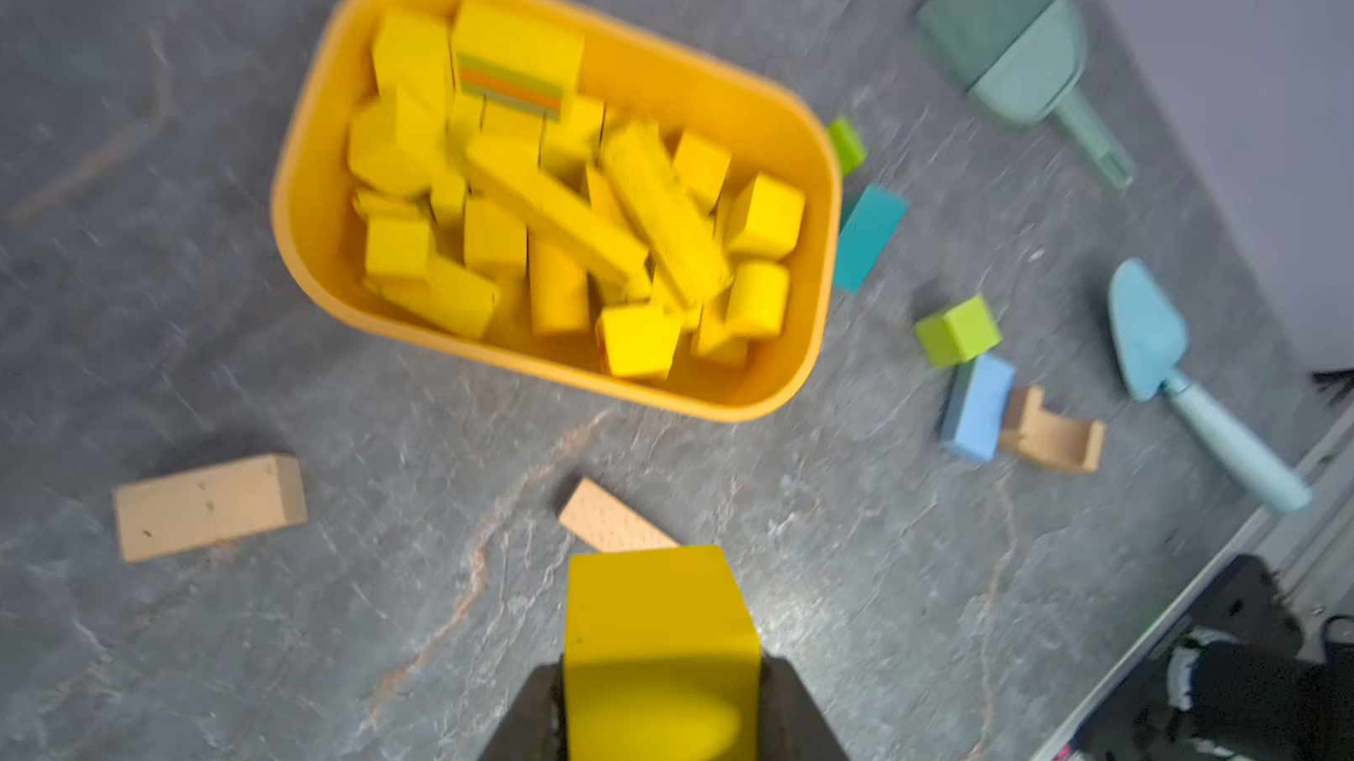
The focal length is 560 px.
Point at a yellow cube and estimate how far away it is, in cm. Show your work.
Position in the image: (496, 235)
Edges: (464, 237), (526, 237)
Size in pixels = 526 - 464 = 62 px
Actual size ~ 3.0 cm
Depth = focal length * actual size / size in pixels = 560 * 3.0 / 62 = 27.1 cm
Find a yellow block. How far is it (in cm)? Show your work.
Position in the image: (663, 642)
Edges: (564, 690), (759, 677)
Size in pixels = sqrt((759 - 564)**2 + (690 - 677)**2) = 195 px
Actual size ~ 2.8 cm
Depth = focal length * actual size / size in pixels = 560 * 2.8 / 195 = 8.0 cm
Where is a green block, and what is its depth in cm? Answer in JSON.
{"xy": [958, 332], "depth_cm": 33.4}
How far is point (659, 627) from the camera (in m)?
0.084
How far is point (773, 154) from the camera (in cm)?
30.4
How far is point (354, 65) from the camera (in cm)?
25.2
